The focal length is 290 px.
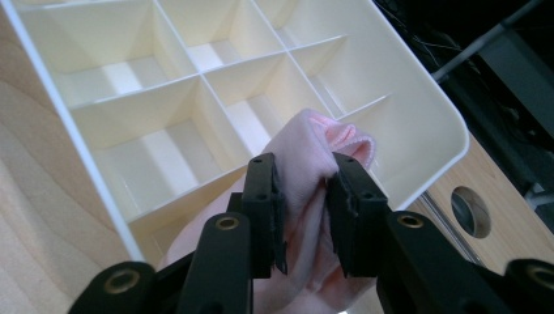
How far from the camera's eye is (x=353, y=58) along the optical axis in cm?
22.2

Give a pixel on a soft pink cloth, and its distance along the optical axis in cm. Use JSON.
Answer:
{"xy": [307, 157], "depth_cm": 8.5}

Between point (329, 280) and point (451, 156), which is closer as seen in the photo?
point (329, 280)

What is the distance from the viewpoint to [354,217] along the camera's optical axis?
2.80 inches

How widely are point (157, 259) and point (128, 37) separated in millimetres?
137

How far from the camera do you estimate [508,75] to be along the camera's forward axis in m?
1.242

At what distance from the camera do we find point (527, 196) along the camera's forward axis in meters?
1.387

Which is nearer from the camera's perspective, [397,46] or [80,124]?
[80,124]

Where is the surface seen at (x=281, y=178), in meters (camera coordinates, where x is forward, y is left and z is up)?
(0.093, -0.002, -0.007)

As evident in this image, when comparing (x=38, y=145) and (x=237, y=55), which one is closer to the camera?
(x=38, y=145)

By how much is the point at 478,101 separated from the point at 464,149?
177.5 centimetres

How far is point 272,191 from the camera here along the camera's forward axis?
0.081 meters

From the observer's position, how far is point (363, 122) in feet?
0.759

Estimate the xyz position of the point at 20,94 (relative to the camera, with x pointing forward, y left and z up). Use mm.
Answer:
(164, 149, 36)

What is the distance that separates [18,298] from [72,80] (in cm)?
12.3

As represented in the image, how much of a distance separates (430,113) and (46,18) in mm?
231

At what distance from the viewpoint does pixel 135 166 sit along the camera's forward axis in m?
0.169

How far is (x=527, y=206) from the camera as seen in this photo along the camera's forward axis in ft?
0.991
